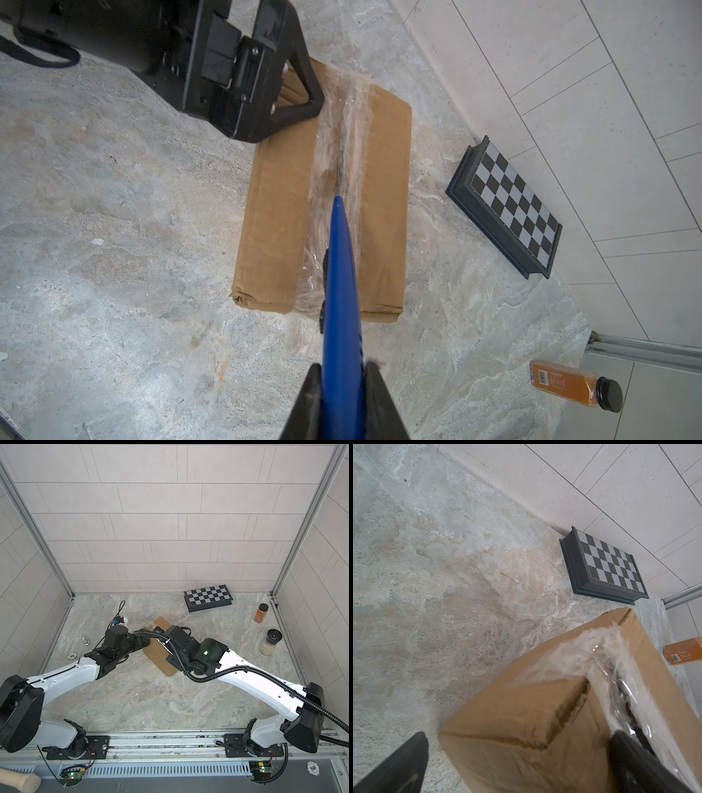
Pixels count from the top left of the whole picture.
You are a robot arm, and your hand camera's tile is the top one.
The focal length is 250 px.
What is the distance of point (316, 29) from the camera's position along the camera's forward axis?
395mm

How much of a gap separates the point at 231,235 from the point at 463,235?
0.389 m

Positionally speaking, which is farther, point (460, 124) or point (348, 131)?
point (460, 124)

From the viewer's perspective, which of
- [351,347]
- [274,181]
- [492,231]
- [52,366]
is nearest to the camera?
[351,347]

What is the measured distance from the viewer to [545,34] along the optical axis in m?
0.375

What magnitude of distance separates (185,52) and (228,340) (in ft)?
0.841

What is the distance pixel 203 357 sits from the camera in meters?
0.270

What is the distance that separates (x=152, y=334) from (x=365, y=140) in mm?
278

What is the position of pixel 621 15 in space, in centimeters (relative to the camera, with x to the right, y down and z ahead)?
(36.3, -26.7, 32.0)

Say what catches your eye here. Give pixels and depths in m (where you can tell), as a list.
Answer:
- clear tape (353, 114)
- express box (273, 213): 0.166 m
- checkered case (508, 206): 0.454 m

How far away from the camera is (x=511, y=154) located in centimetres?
50.0

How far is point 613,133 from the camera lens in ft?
1.256

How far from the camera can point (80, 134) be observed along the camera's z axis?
0.259m

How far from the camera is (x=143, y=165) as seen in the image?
0.905 feet

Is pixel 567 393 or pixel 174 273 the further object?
pixel 567 393

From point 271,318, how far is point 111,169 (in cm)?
23.1

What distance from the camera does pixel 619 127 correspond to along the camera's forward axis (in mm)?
376

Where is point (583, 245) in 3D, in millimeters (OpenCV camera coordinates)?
(498, 14, 500)
